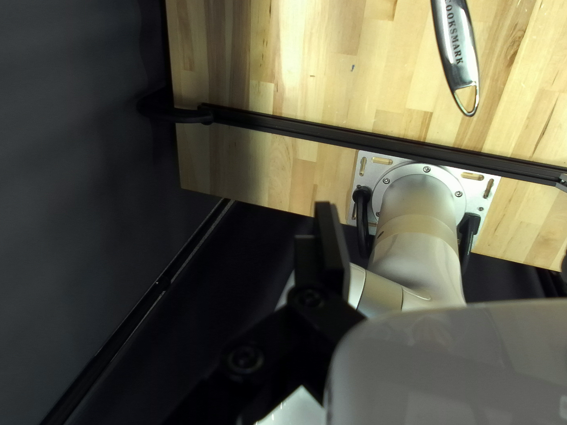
> Which of pixel (280, 356) and pixel (218, 339) is the camera farther from?
pixel (218, 339)
> how far away is pixel (298, 226) from the camera in this shot
Give it in inches.
42.5 inches
> Quick check: how far is pixel (241, 407) from pixel (361, 362)? Give it in inches.
1.2 inches
> Need depth of pixel (109, 375) from the camera. Give it in inches.
29.6 inches
> Which is farther out, pixel (243, 145) or pixel (361, 362)?
pixel (243, 145)
> Is pixel (241, 407) less than 5 inches from the camera? (yes/no)
yes
> Using depth, how far is pixel (218, 339) from pixel (109, 375)? Give it in inches.
8.0 inches
> distance from pixel (280, 356) to pixel (298, 226)? Give it in inches.
38.8 inches
